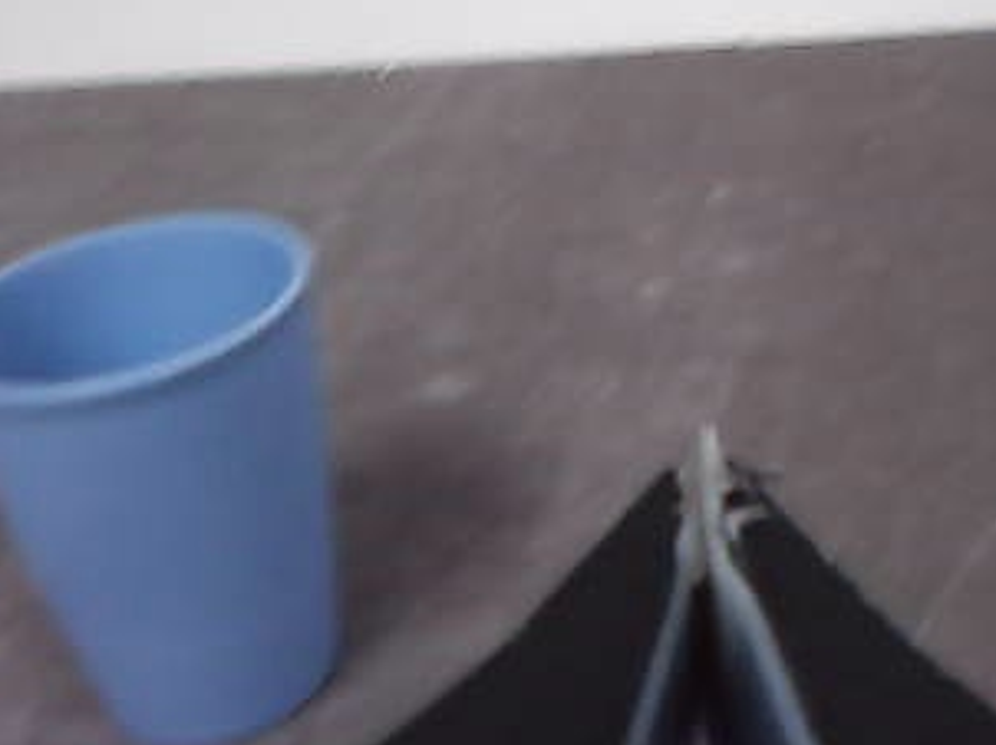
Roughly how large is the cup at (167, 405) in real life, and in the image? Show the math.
True span ≈ 12.4 cm
Edges: (77, 239), (318, 686)
Span in pixels = √((318 − 77)² + (686 − 239)²) = 508 px
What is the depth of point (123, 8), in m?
0.798
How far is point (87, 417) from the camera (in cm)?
30.2
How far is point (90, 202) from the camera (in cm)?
66.4
